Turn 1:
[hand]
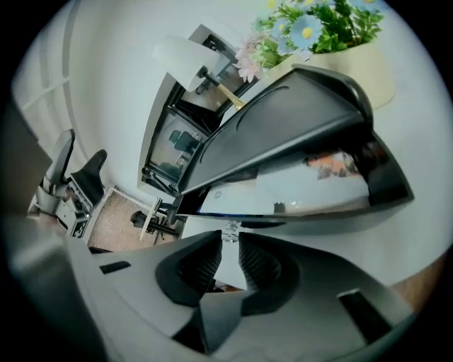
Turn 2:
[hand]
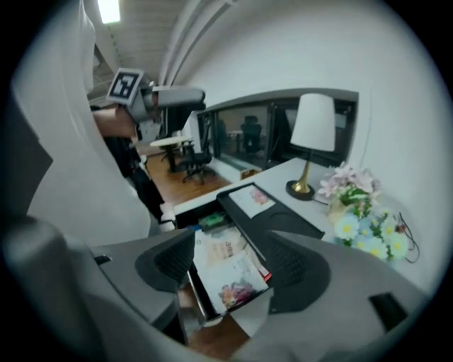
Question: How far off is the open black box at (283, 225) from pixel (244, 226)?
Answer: Approx. 8.4 centimeters

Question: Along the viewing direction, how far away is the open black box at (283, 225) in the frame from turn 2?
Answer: Approx. 20.0 centimeters

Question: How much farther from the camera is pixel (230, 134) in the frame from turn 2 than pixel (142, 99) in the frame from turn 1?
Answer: 131.5 centimeters

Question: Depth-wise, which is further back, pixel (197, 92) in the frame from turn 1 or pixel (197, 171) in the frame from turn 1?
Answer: Pixel (197, 92) in the frame from turn 1

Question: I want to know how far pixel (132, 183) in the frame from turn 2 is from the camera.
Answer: Approx. 43.8 centimeters

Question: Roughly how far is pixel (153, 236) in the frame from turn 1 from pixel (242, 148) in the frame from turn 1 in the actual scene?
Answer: Approx. 395.8 centimeters

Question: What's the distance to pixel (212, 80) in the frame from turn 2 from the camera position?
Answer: Approx. 137.6 centimeters

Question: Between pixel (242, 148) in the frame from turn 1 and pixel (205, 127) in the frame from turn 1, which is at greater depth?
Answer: Pixel (205, 127) in the frame from turn 1

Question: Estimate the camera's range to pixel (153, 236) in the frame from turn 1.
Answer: Approx. 269.4 centimeters

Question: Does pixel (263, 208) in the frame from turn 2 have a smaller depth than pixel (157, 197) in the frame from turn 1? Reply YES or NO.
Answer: YES

